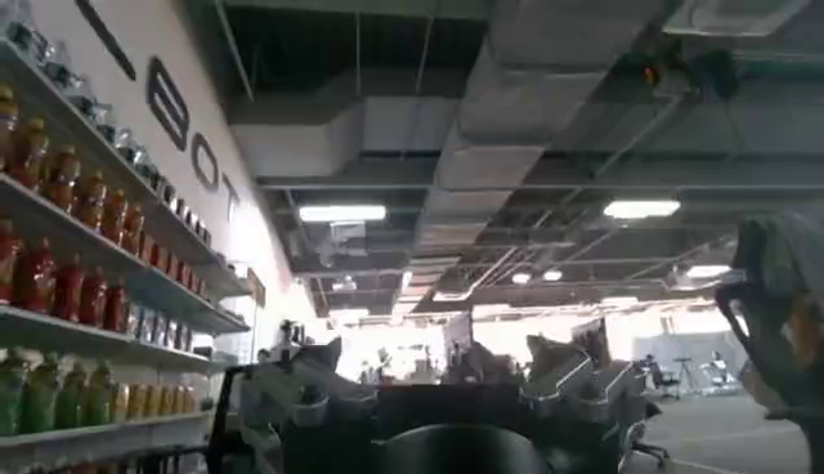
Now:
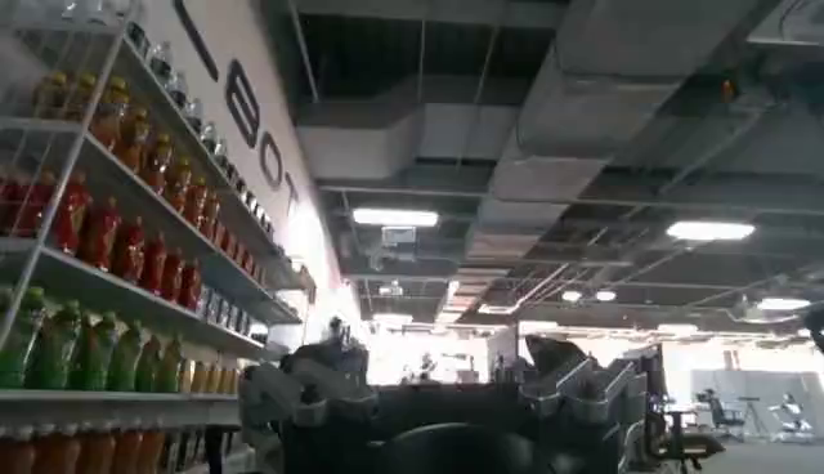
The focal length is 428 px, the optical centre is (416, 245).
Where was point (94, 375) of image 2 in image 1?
[2, 420]
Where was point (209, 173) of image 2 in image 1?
[129, 183]
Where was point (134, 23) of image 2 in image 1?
[18, 24]
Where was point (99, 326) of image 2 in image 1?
[4, 365]
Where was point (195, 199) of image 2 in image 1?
[113, 213]
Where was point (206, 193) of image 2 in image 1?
[127, 206]
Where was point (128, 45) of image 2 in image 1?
[10, 50]
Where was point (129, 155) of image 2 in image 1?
[26, 172]
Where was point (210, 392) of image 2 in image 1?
[149, 416]
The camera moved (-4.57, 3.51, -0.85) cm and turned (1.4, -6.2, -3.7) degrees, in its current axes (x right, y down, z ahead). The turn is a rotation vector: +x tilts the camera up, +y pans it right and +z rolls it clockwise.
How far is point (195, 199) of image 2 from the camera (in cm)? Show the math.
Same point in image 1: (113, 213)
Lens distortion: small
Without the rotation = (113, 213) rotated by (-1.4, 6.2, 3.7) degrees = (180, 209)
Parallax in x = 180 - 195 = -15 px
Pixels from centre = 180 - 416 = -236 px
Depth = (focal length * move right - pixels from centre * move ahead) / parallax = (428 * (-4.57) - (-236) * (-0.85)) / (-15) = (-1955.96 - 200.6) / (-15) = -2156.56 / (-15) = 143.8 cm
